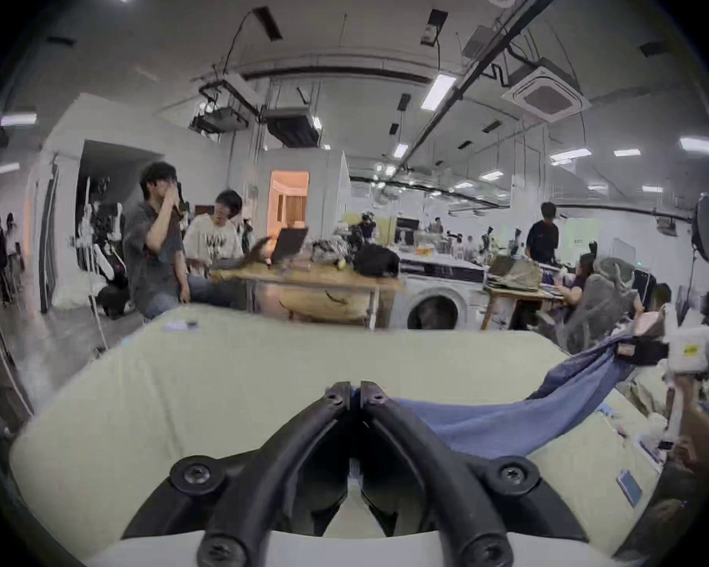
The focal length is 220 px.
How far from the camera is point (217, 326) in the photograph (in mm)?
661

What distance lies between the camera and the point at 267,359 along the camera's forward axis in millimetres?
567

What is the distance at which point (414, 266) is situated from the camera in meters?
1.276

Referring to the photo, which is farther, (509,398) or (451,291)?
(451,291)

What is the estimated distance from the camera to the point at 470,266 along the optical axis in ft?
4.355

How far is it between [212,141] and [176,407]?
6.267m

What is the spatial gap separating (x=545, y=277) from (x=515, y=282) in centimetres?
68.7

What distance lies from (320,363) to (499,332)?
95.4 cm

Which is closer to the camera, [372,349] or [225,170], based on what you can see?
[372,349]

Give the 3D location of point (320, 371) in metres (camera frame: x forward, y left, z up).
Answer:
(0.564, 0.091, -0.239)

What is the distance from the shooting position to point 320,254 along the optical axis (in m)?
1.298

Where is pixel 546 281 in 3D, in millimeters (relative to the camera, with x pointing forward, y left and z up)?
(1603, -1836, 27)

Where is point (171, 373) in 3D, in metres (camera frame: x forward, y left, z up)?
(0.390, 0.449, -0.221)

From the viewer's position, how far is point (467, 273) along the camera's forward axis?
1310 mm

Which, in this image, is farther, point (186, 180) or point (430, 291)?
point (186, 180)

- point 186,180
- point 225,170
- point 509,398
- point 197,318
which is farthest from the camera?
point 225,170

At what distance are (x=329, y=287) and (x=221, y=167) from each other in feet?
19.069

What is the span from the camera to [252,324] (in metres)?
0.734

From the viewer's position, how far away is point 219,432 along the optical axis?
0.991ft

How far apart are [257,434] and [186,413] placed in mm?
157

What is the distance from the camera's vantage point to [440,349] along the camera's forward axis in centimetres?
78.5

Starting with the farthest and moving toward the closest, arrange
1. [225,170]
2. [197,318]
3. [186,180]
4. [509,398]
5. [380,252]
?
[225,170], [186,180], [380,252], [197,318], [509,398]

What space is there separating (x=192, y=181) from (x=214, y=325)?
5.113 meters
